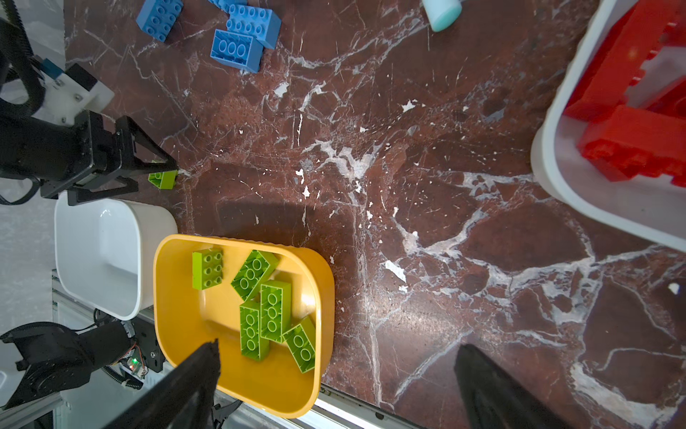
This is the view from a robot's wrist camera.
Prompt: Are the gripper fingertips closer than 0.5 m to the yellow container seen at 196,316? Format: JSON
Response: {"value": true}

